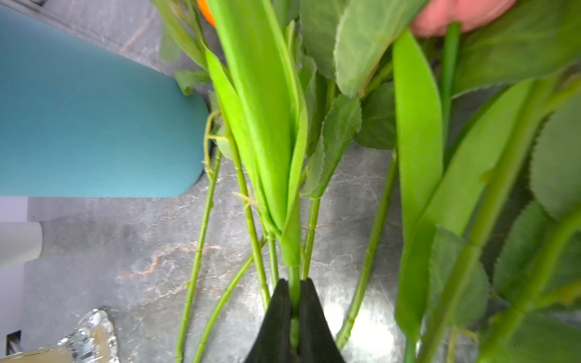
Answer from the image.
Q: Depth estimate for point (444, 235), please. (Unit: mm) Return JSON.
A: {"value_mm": 74}
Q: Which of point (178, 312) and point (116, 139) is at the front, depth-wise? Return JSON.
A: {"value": "point (116, 139)"}
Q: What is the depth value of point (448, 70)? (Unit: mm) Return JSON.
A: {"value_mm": 75}
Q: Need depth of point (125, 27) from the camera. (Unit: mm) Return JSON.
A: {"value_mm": 258}
